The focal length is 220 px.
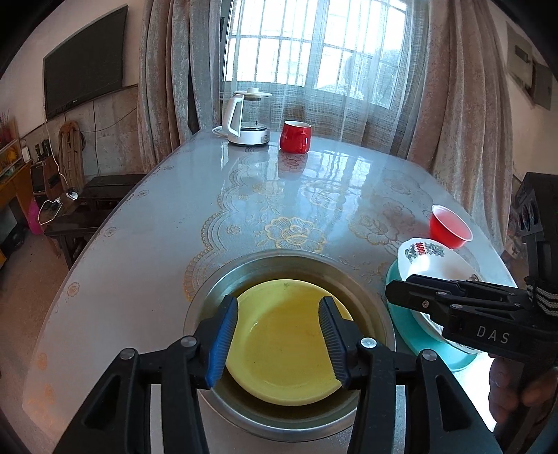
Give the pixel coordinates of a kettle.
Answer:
(248, 118)

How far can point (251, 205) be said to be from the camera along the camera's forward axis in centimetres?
36.9

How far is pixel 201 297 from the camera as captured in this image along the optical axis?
16.9cm

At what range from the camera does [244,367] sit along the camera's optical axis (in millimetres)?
161

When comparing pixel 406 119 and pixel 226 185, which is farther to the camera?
pixel 406 119

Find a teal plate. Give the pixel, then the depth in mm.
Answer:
[401,314], 217 mm

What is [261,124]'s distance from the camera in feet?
1.993

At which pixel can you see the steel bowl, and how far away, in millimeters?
(370, 297), 188 millimeters

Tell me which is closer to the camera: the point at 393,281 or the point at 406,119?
the point at 393,281

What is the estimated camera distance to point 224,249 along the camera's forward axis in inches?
11.18

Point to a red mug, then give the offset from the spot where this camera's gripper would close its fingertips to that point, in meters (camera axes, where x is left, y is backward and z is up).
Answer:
(295,136), offset (-0.049, -0.408, 0.331)

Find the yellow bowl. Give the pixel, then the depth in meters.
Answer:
(283,345), 0.188 meters

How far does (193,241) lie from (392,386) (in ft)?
0.951

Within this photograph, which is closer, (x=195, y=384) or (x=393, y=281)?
(x=195, y=384)

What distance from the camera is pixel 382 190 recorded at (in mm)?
490

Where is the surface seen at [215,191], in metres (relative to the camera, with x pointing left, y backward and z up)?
(0.120, -0.390, 0.101)

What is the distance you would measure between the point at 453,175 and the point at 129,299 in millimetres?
1219

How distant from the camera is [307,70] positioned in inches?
33.05

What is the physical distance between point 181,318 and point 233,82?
3.542 ft

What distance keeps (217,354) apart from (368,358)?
0.059 meters

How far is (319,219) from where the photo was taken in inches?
14.18

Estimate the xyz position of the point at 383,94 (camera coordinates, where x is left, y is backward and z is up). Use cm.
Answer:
(-55.1, -81.7, 78.1)
